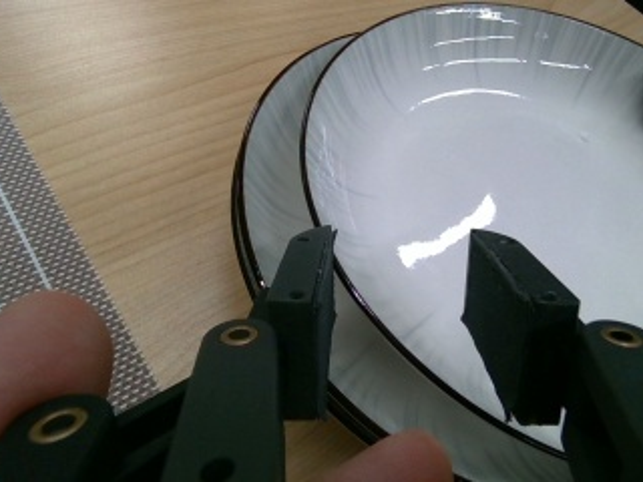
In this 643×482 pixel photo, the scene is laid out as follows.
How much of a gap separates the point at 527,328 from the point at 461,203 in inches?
4.19

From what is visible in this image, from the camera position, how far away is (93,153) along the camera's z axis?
165mm

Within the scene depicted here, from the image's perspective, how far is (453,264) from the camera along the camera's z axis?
0.155 meters

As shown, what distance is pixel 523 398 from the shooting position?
0.071m

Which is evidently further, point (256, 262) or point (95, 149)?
point (95, 149)

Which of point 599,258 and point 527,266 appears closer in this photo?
point 527,266

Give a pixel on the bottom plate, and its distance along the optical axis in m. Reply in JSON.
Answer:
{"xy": [274, 181], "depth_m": 0.125}

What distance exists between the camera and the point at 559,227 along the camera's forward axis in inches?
6.62

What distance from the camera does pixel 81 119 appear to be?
0.564 ft

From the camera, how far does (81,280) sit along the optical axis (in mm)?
139

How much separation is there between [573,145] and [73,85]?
0.209 meters

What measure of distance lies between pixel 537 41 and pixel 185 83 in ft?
0.507

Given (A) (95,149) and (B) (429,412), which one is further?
(A) (95,149)

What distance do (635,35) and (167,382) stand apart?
1.398 feet

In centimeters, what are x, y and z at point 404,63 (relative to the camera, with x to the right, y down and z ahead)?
(3.4, -7.2, 17.3)

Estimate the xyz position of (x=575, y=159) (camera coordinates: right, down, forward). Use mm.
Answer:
(111, -36, 181)

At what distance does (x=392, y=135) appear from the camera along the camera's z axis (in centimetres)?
17.2

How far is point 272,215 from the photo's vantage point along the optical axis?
11.8cm
